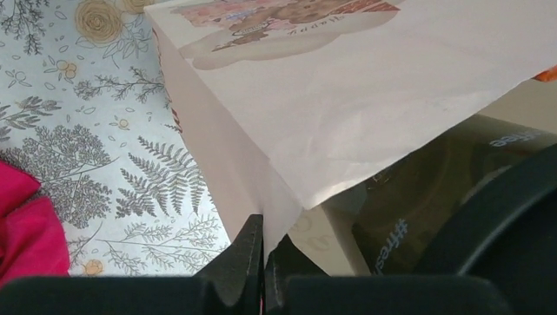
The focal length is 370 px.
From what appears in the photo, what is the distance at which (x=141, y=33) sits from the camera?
342 mm

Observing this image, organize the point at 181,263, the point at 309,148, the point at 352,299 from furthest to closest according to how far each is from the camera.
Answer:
the point at 181,263, the point at 309,148, the point at 352,299

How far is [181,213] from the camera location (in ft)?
1.299

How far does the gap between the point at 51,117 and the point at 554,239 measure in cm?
38.2

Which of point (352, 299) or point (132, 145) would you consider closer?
point (352, 299)

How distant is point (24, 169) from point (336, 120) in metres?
0.352

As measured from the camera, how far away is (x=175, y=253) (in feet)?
1.334

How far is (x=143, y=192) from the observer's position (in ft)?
1.250

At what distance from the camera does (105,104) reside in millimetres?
351

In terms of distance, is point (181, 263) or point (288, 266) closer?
point (288, 266)

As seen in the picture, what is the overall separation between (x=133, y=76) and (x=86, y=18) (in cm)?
6.2

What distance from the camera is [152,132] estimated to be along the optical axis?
0.368 metres

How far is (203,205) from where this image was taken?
0.400 m

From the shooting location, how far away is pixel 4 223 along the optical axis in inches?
13.21

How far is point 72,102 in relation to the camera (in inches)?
13.53

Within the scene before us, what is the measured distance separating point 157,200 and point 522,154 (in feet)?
1.153

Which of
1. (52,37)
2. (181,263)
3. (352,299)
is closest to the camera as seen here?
(352,299)

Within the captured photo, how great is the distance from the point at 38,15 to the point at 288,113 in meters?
0.309

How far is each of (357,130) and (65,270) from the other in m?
0.378

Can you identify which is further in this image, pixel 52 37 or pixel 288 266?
pixel 52 37

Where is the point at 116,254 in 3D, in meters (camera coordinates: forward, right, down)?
(0.391, -0.174, 0.104)

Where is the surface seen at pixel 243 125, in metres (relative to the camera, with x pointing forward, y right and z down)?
(0.121, -0.011, -0.010)

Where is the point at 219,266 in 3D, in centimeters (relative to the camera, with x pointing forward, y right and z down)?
(8.8, -1.4, 2.6)
